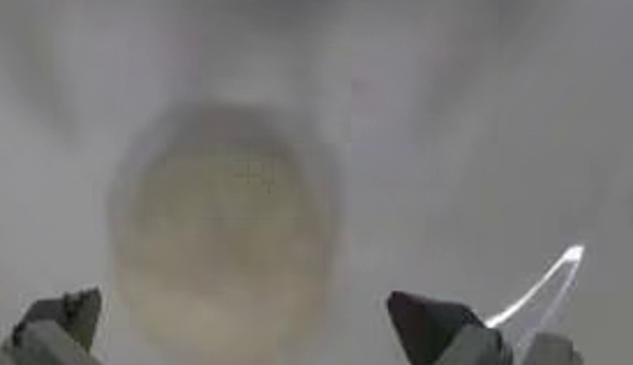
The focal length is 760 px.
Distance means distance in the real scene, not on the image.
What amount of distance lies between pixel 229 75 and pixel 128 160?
0.051 metres

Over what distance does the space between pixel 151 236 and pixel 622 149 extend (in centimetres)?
19.8

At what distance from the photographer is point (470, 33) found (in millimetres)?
309

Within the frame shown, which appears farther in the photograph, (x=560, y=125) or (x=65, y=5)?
(x=560, y=125)

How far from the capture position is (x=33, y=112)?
0.272m

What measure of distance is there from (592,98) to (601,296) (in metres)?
0.085

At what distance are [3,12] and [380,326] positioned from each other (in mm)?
193

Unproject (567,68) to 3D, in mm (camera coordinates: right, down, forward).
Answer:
(99, -47, 319)

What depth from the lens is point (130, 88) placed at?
0.919 feet

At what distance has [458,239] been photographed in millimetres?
322

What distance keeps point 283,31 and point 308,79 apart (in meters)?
0.021

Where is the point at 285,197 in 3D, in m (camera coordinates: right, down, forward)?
(-0.014, 0.006, 0.300)

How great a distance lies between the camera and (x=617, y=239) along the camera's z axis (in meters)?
0.341

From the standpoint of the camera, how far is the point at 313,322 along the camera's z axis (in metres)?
0.311

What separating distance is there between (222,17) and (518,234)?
0.151 meters

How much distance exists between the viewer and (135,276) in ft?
0.954

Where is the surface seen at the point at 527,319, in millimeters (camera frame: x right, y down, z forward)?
(86, 56, 335)

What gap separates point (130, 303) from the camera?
0.958 feet

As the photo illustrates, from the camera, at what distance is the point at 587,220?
33.5 cm

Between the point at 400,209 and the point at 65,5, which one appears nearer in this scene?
the point at 65,5
